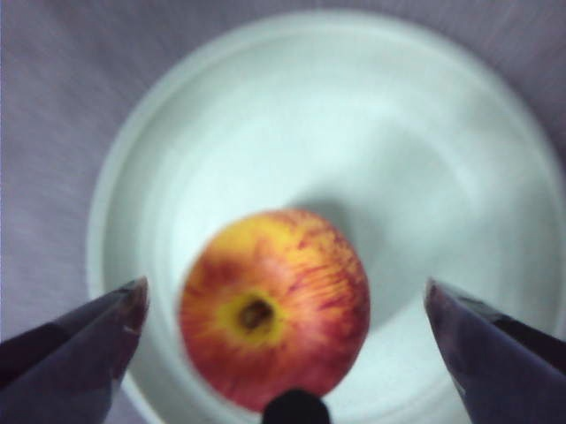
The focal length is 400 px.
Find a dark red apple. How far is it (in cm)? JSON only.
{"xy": [275, 305], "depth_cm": 12.1}
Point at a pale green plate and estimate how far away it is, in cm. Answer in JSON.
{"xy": [425, 158], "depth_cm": 17.7}
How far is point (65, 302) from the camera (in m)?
0.209
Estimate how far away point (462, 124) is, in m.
0.164
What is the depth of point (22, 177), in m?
0.212
